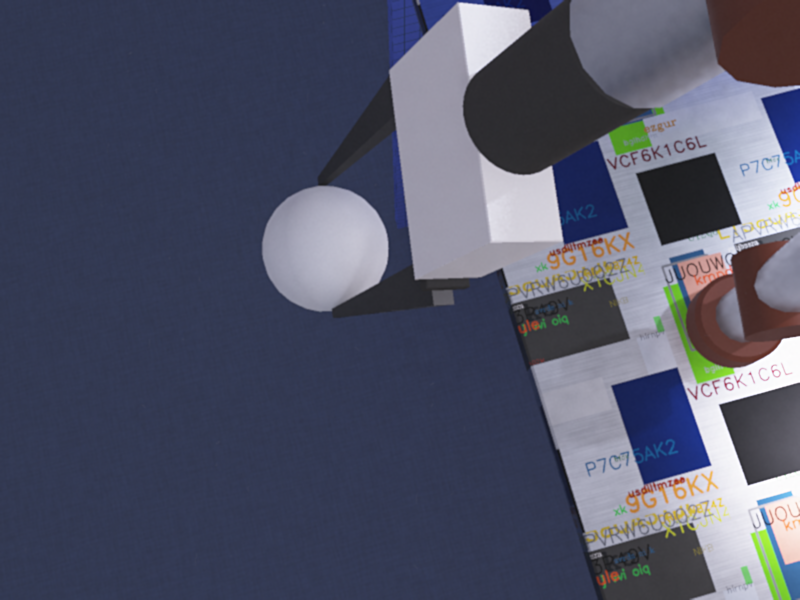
[request] How far does the ball at <324, 247> lie from the point of view of this shot (metres)? A rough figure will do. Tell me briefly.
[reply] Maybe 0.5 m.
[request] Is the spot at <764, 355> farther from the camera than the spot at <81, 248>, or is it the other way around? Answer in a sentence.
[reply] That would be the spot at <81, 248>.
[request] What distance is the spot at <93, 298> from the camera at (metres)? A rough figure will do. Answer in a sentence.
[reply] The camera is 1.7 m from the spot at <93, 298>.
[request] Tell me how far into the scene the spot at <402, 536> sits, measured from the camera. (Unit: metres) A rough figure will do. Answer in a sentence.
[reply] The depth is 1.6 m.
[request] The spot at <352, 393> to the ball at <324, 247>, how far (metres)? A rough figure will do. Answer in a sentence.
[reply] It comes to 1.2 m.
